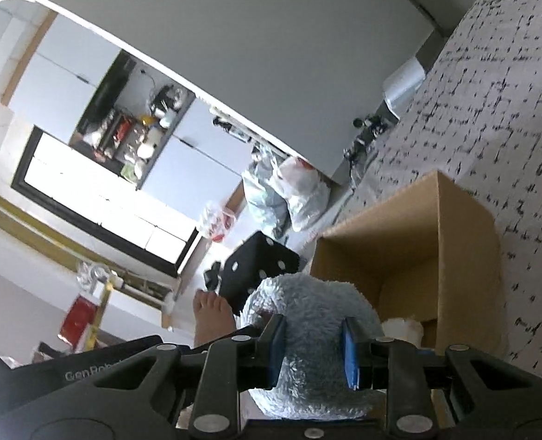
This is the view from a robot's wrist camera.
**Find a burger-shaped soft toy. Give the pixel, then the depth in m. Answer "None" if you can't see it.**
None

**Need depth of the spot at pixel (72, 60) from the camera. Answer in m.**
Approx. 2.080 m

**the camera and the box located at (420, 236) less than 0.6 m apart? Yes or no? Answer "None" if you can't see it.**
Yes

